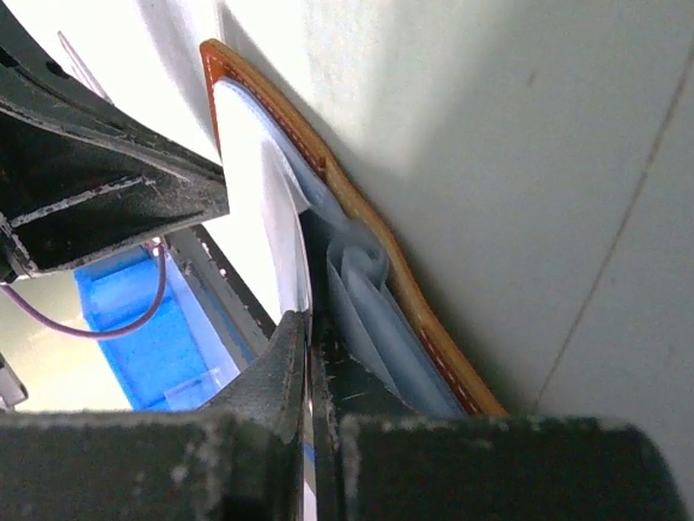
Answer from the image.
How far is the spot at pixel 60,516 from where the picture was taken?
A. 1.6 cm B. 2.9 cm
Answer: B
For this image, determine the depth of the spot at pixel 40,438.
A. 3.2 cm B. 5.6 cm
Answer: A
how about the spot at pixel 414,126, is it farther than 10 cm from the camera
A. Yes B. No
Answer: B
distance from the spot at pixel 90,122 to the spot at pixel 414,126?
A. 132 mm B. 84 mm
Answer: A
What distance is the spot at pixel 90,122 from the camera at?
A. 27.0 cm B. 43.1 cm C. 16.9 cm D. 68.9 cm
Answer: C
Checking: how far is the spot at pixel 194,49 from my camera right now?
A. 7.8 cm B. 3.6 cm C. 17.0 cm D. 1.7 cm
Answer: C
